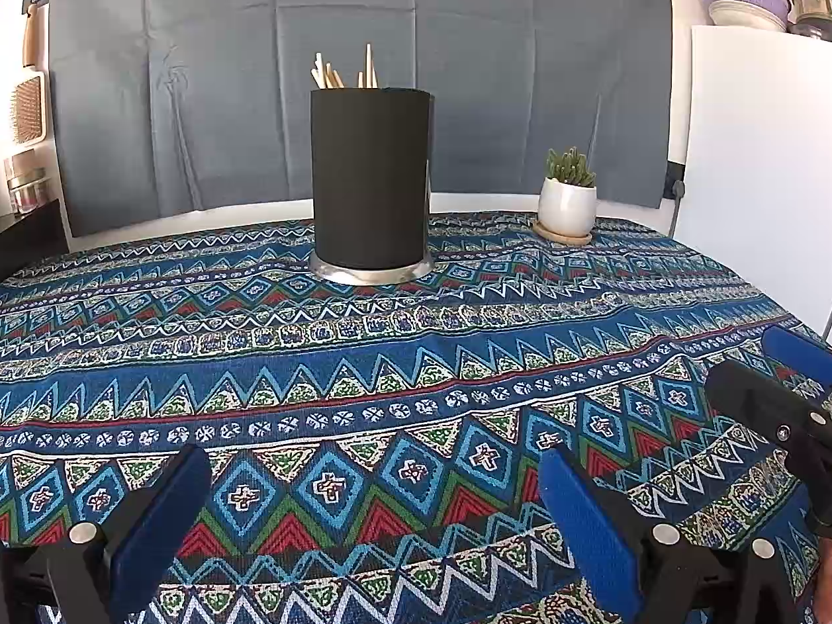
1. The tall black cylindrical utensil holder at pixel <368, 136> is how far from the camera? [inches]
12 in
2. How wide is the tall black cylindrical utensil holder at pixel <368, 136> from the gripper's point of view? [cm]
10 cm
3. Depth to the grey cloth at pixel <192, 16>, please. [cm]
42 cm
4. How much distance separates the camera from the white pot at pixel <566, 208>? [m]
0.45 m
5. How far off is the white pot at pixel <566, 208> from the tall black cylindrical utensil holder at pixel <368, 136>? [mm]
292 mm
